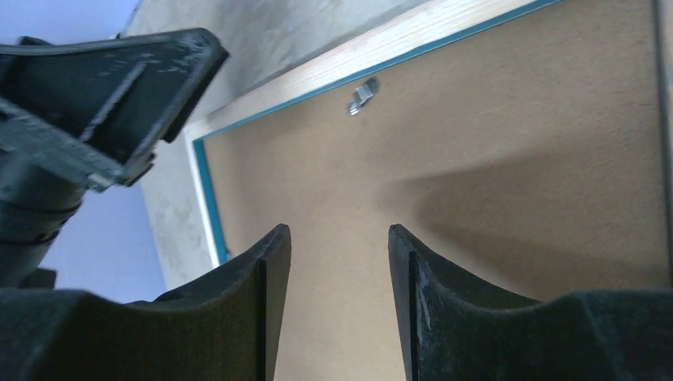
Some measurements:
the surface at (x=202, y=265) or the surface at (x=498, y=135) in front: surface at (x=498, y=135)
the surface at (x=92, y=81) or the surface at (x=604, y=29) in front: surface at (x=604, y=29)
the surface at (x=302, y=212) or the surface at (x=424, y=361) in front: surface at (x=424, y=361)
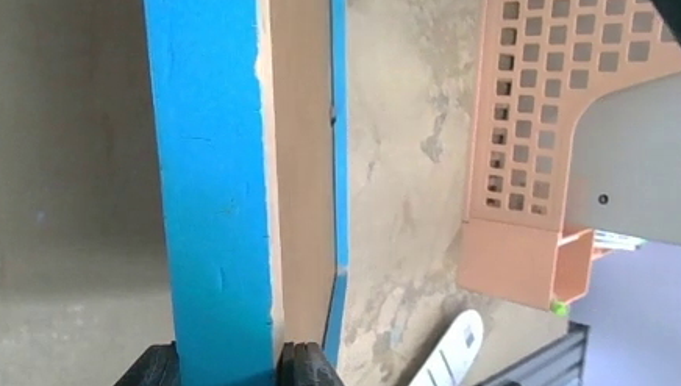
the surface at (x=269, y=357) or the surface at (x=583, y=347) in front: surface at (x=269, y=357)
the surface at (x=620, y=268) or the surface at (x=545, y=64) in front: surface at (x=545, y=64)
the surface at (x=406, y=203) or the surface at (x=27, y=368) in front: surface at (x=27, y=368)
